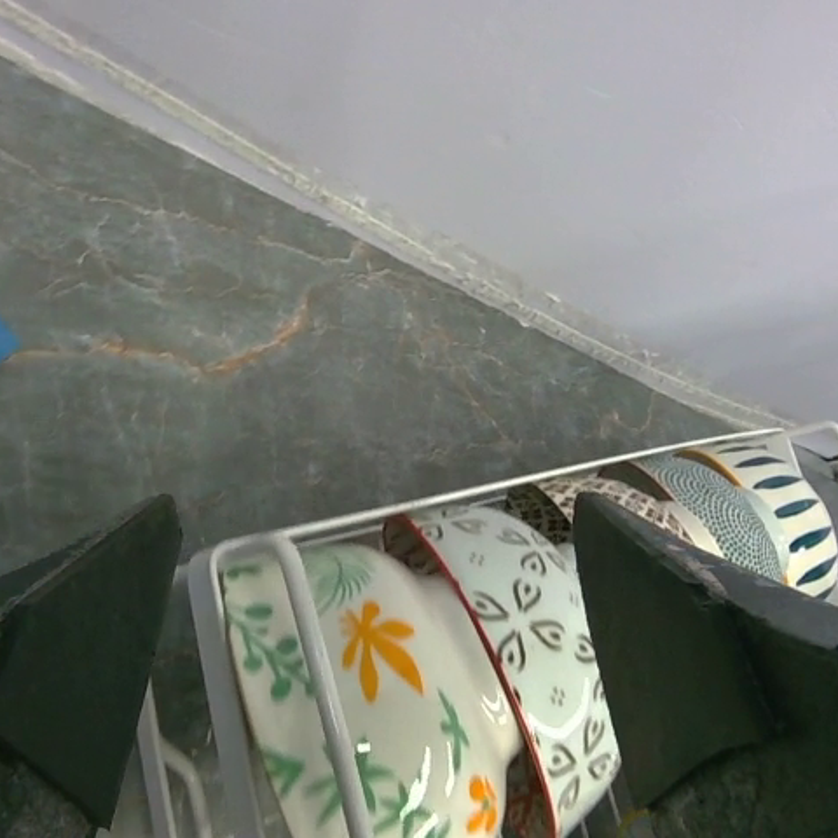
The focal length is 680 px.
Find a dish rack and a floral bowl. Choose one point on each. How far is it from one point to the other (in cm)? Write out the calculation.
Dish rack: at (199, 576), depth ≈ 17.1 cm
Floral bowl: at (517, 585), depth ≈ 19.5 cm
Difference across the image ≈ 8.5 cm
Depth difference = 19.5 − 17.1 = 2.4 cm
Straight-line distance = √(difference across the image² + depth difference²) = √(8.5² + 2.4²) = 8.8 cm
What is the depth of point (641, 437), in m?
0.532
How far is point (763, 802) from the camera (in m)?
0.075
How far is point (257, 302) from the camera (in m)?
0.336
